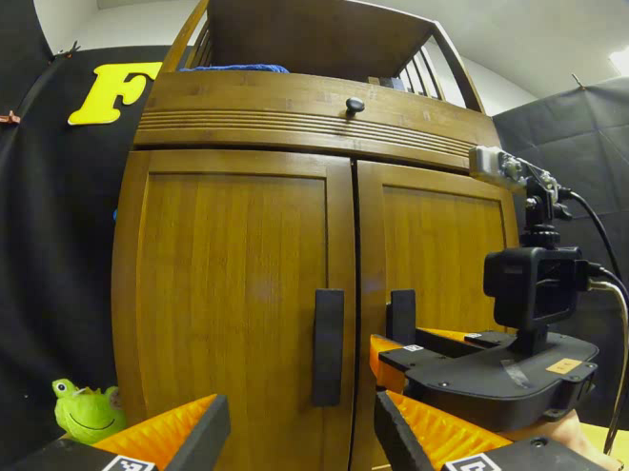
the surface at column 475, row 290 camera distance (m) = 0.386
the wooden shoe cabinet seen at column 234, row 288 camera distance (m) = 0.321
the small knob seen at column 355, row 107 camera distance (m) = 0.380
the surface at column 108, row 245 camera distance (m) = 0.667
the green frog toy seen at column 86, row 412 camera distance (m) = 0.292
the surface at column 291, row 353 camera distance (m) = 0.321
